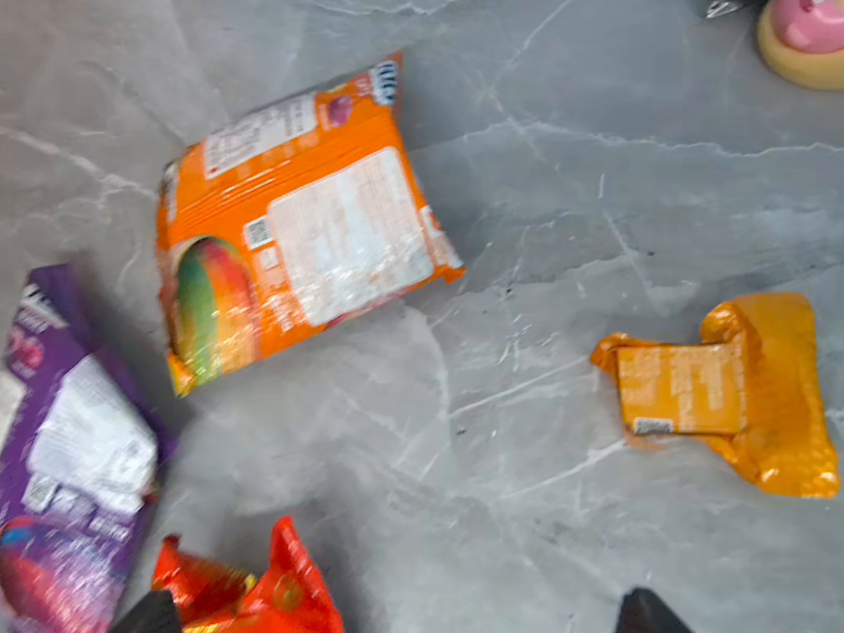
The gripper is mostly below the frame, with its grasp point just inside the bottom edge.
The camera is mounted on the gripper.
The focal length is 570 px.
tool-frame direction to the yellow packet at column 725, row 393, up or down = Down
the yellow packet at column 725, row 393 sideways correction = Right 0.127 m
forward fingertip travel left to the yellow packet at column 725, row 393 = 0.112 m
